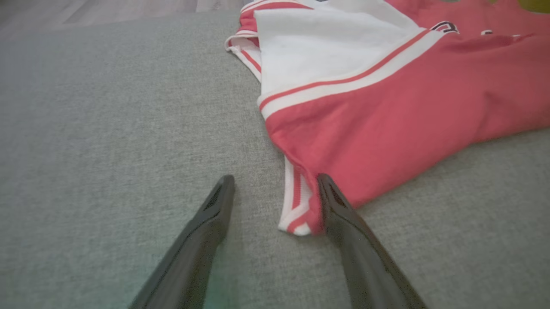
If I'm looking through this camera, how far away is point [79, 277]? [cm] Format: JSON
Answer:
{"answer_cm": 7.7}
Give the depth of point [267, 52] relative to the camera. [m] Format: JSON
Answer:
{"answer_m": 0.148}
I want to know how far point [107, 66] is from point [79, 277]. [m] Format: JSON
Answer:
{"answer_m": 0.149}
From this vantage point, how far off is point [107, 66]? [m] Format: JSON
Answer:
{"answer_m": 0.153}
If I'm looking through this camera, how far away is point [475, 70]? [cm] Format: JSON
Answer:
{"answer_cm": 12.9}
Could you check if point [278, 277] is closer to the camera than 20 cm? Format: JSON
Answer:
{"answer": true}
